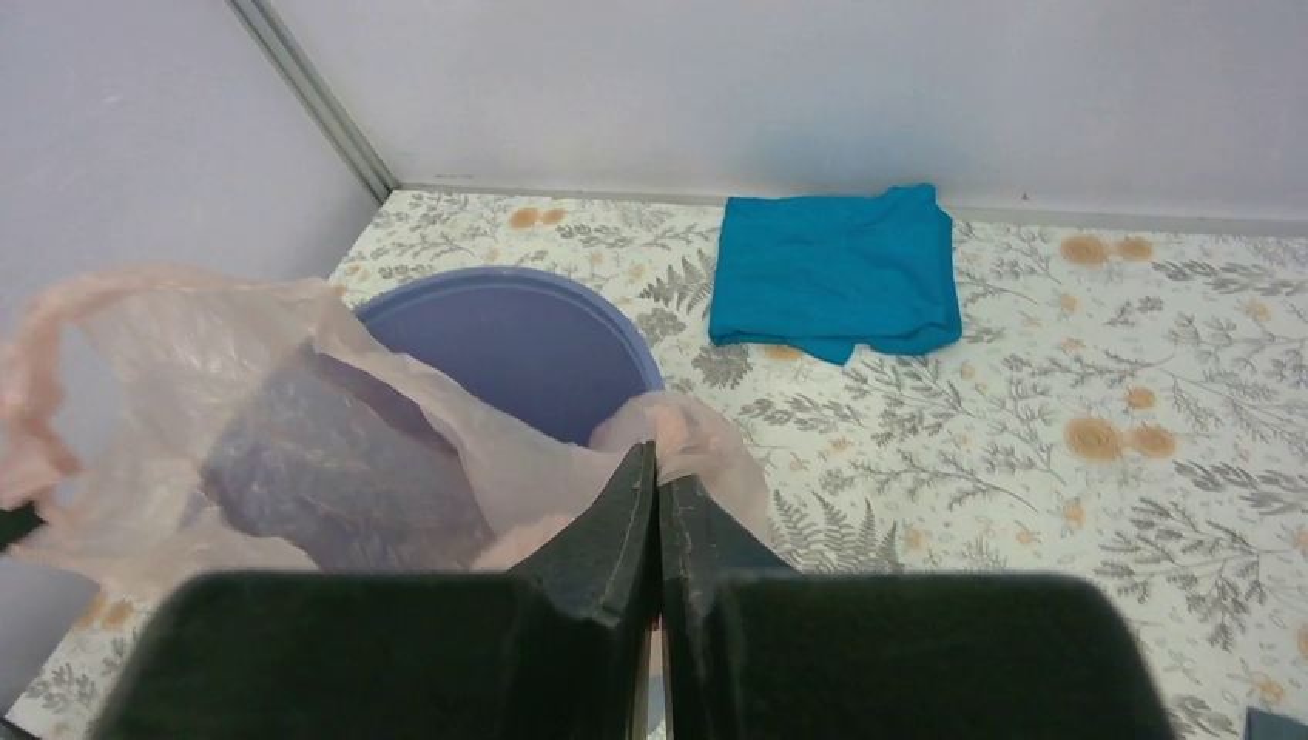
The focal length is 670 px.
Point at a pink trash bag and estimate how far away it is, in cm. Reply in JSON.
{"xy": [306, 454], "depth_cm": 28.1}
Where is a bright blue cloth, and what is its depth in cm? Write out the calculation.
Location: (833, 281)
Edge pixels: (714, 285), (953, 269)
Size in pixels = √((953 − 714)² + (285 − 269)²) = 240 px
Physical size ≈ 22.6 cm
Distance = focal length × physical size ÷ size in pixels = 670 × 22.6 ÷ 240 = 63.1 cm
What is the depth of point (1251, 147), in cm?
55.6
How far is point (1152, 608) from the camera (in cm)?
44.3
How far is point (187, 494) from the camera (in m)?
0.286
